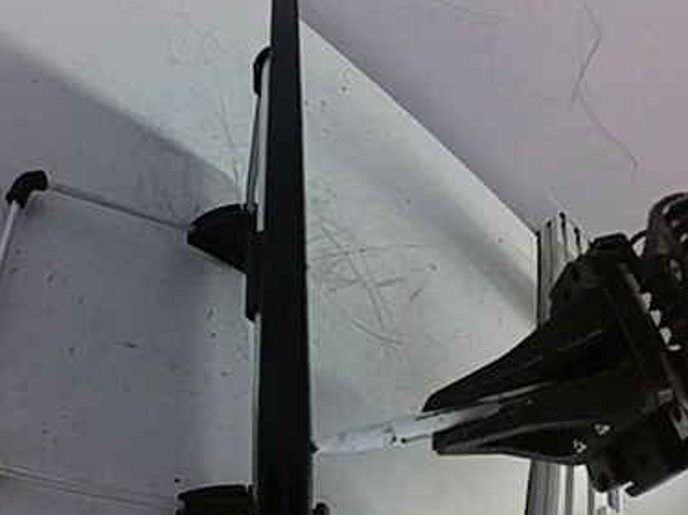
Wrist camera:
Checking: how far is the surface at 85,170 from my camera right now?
about 330 mm
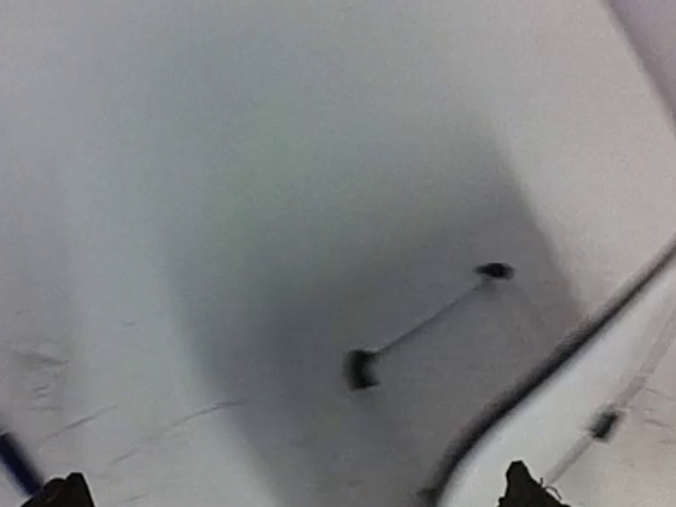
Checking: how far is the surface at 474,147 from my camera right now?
about 492 mm
